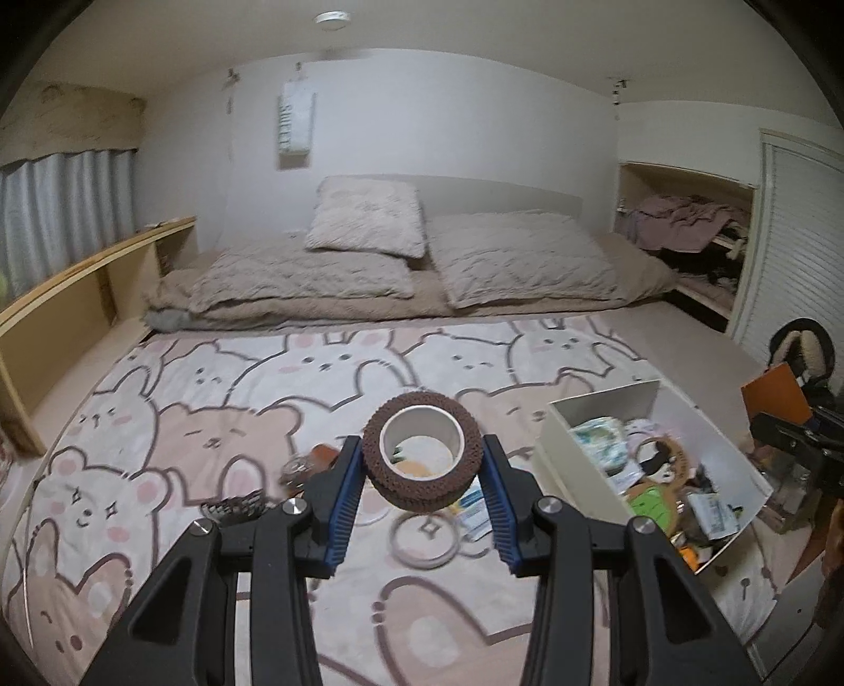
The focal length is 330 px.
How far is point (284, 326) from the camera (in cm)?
82.8
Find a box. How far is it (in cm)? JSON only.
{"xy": [560, 465], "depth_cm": 38.3}
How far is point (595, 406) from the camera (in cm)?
44.6
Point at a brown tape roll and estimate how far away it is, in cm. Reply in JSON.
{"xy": [411, 492], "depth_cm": 9.8}
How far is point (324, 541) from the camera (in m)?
0.067
